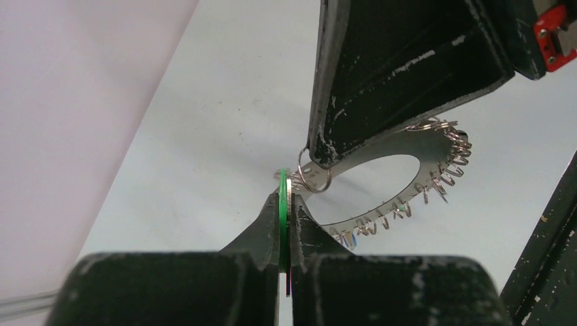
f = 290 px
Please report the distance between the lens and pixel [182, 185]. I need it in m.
Roughly 0.562 m.
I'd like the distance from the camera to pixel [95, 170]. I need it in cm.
Roughly 62.7 cm.
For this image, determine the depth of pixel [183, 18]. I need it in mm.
Roughly 642 mm.
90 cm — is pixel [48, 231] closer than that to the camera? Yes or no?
Yes.
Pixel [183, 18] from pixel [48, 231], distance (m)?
Roughly 0.535 m.
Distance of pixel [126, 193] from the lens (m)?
Roughly 0.633 m.
